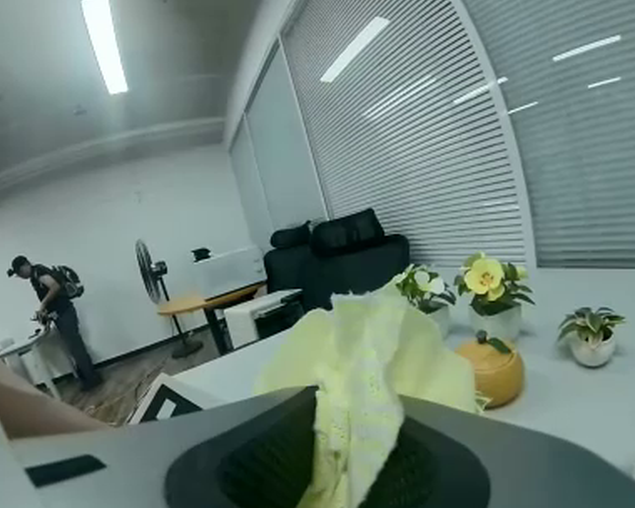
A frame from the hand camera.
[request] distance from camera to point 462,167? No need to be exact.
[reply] It's roughly 29 in from the lens.
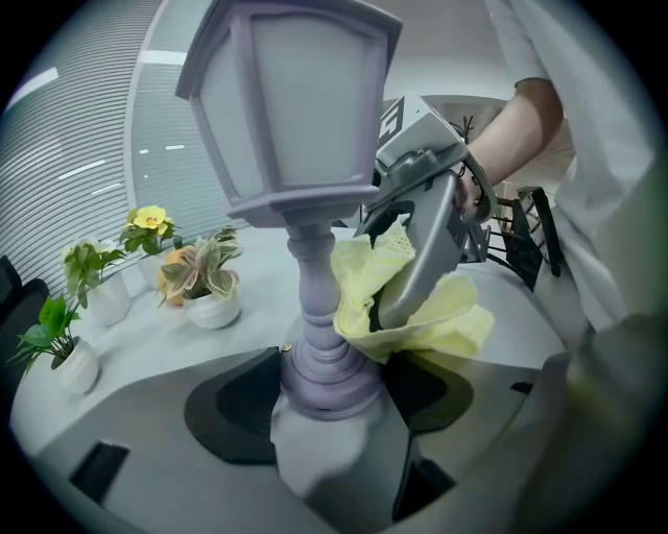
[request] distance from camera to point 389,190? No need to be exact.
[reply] It's roughly 5 in from the lens.
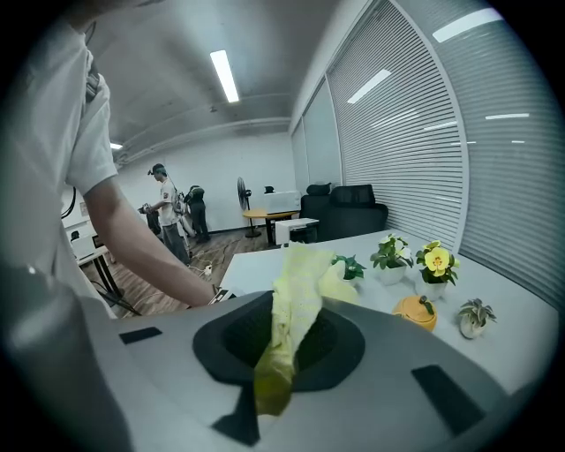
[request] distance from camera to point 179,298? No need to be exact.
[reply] It's roughly 7 in from the lens.
